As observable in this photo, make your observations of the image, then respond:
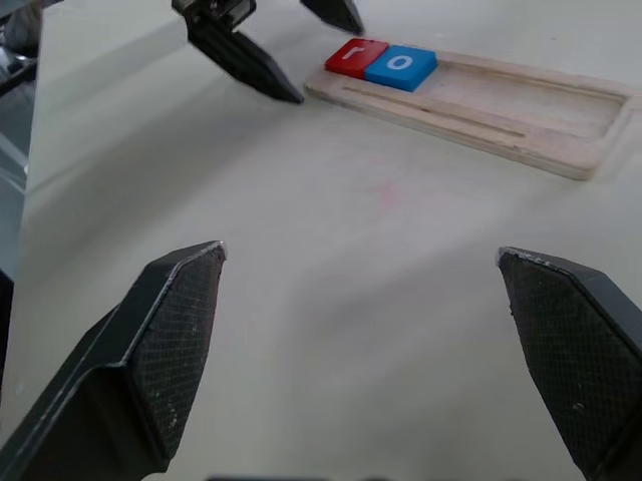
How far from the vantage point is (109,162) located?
26.6cm

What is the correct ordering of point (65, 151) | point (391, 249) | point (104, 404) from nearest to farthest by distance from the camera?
point (104, 404) → point (391, 249) → point (65, 151)

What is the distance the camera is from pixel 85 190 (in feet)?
0.83

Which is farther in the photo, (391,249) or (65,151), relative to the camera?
(65,151)

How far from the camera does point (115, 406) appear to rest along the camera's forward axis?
0.06 metres

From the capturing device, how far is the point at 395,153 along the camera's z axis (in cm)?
19.3

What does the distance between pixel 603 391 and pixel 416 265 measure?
0.09 metres

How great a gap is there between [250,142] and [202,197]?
4.4 centimetres

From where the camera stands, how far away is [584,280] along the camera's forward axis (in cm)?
7.2

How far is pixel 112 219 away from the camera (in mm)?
227

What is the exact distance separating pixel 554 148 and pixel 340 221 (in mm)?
96

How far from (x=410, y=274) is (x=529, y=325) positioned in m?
0.06

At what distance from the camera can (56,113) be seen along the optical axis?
13.38 inches

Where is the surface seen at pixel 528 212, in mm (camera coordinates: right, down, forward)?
(82, -11, 153)

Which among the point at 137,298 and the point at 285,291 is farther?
the point at 285,291

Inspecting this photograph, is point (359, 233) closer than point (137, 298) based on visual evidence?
No

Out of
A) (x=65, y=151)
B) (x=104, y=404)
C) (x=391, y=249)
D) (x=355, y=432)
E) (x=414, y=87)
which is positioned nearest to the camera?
(x=104, y=404)

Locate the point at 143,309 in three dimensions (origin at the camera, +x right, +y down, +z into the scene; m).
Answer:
(-0.028, 0.011, 0.065)

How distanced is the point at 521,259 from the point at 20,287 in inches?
9.62

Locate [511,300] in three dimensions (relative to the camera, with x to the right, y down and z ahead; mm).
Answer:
(48, 15, 96)

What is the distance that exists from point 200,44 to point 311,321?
0.649 ft

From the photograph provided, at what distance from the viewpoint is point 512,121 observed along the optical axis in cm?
18.3

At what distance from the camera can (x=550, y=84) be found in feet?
0.63
